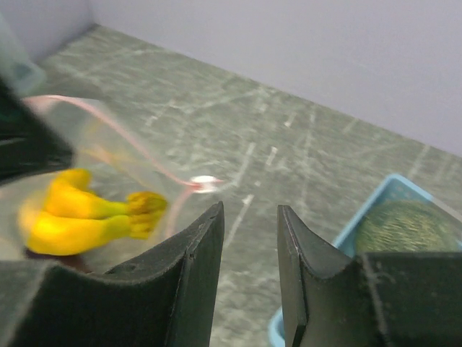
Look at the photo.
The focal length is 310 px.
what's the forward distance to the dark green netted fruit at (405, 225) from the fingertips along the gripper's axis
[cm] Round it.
11 cm
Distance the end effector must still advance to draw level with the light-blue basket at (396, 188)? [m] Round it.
0.20 m
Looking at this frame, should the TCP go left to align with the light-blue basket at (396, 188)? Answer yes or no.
no
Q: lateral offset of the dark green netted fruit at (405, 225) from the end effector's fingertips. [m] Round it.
right 0.17 m
